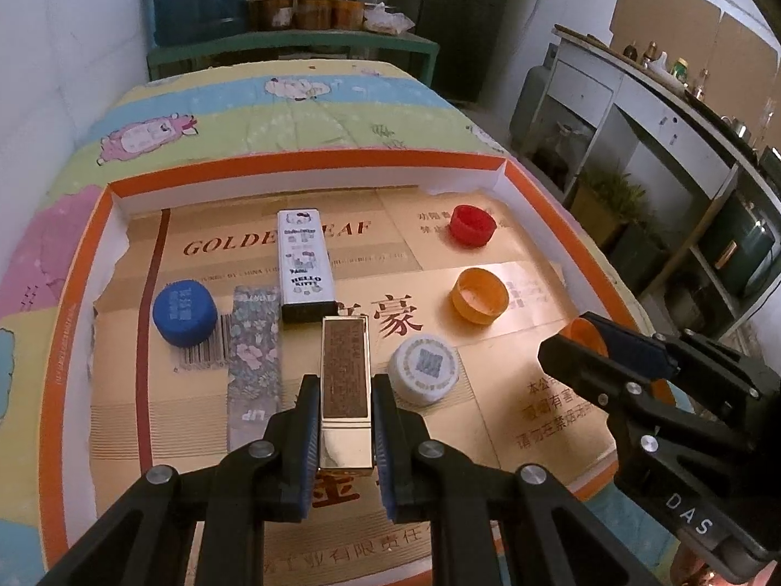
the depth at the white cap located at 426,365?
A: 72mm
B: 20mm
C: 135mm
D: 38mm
C
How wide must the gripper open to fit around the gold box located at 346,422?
16mm
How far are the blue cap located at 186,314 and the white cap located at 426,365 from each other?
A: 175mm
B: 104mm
B
